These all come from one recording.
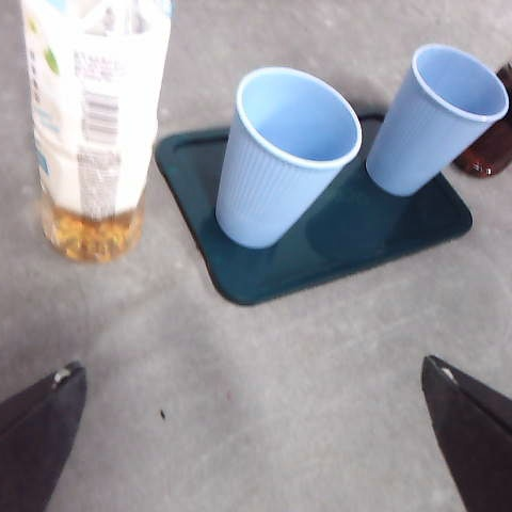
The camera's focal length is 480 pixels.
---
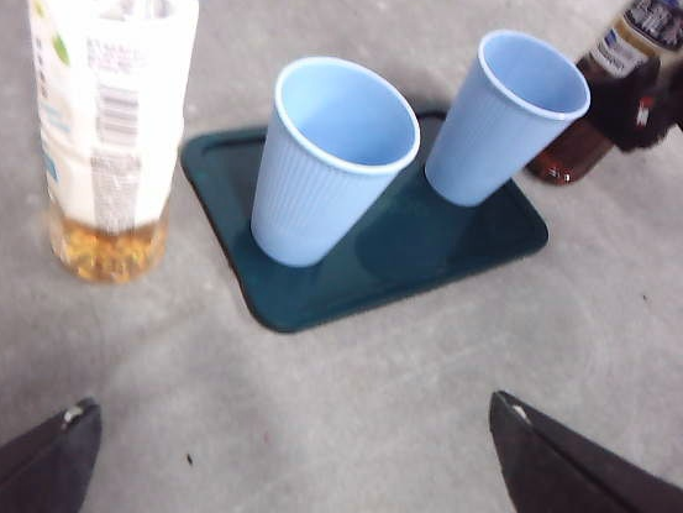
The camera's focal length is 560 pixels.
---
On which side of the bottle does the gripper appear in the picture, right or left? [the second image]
right
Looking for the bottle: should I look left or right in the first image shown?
left
